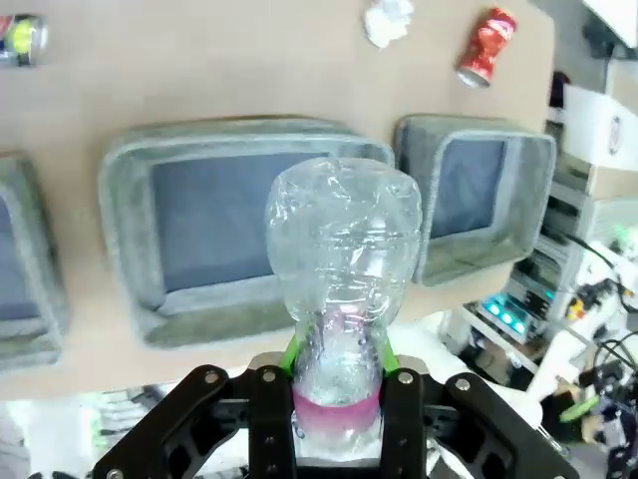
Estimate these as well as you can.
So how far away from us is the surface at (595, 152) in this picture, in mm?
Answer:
It's roughly 976 mm from the lens.
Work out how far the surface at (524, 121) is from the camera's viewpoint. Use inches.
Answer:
Depth: 21.6 in.
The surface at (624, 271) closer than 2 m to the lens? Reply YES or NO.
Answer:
YES
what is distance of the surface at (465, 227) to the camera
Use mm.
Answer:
It's roughly 562 mm from the lens.
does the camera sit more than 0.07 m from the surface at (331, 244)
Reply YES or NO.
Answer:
YES
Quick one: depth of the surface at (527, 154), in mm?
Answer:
It's about 517 mm away.
